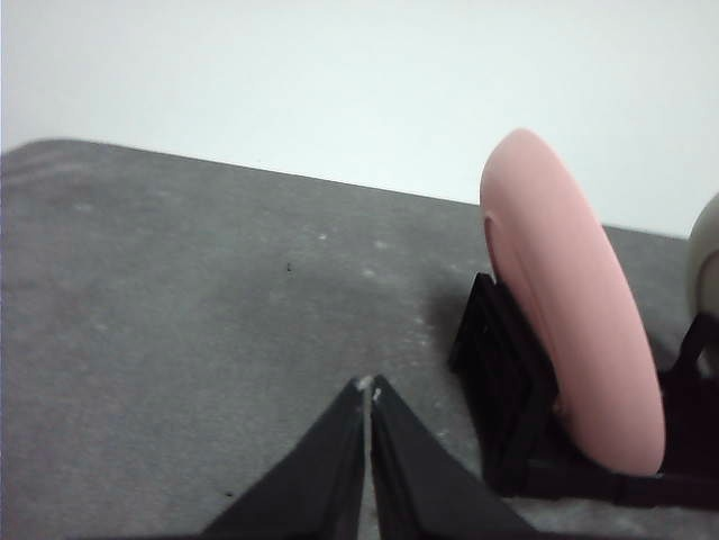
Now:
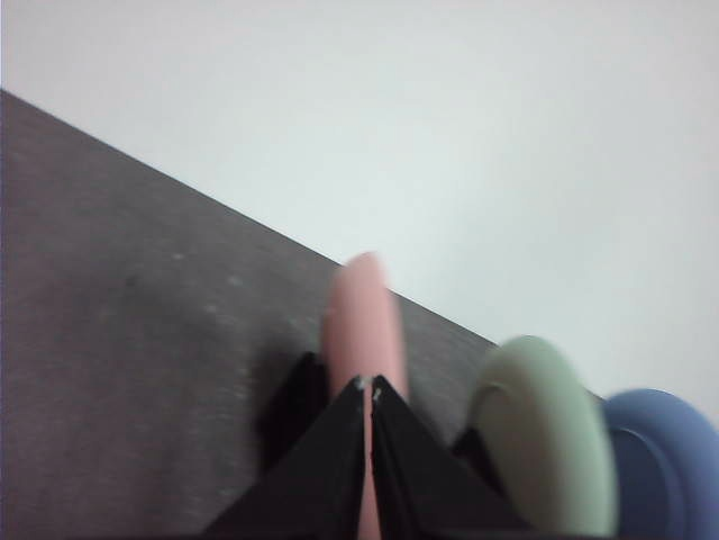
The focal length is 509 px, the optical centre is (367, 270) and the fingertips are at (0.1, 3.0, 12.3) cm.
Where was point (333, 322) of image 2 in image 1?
[498, 226]
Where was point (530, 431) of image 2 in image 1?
out of view
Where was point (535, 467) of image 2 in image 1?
out of view
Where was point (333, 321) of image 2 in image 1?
[498, 225]
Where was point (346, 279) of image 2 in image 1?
[498, 163]
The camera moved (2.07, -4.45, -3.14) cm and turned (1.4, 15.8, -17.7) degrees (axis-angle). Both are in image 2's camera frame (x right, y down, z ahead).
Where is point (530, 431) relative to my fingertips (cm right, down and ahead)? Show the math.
Same point in image 1: out of view, so can't triangulate
Depth: about 35.2 cm
Right of the camera: about 11.2 cm
Down from the camera: about 11.0 cm
From the fingertips = (right, down, depth) - fingertips = (11.2, 11.0, 35.2) - (0.1, 3.0, 12.3) = (11.1, 8.0, 22.9) cm
Between the fingers? no
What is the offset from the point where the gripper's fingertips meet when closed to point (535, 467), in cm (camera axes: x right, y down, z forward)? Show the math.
Same point in image 1: out of view, so can't triangulate
Depth: about 34.5 cm
Right of the camera: about 11.3 cm
Down from the camera: about 13.2 cm
From the fingertips = (right, down, depth) - fingertips = (11.3, 13.2, 34.5) - (0.1, 3.0, 12.3) = (11.2, 10.2, 22.2) cm
Between the fingers? no
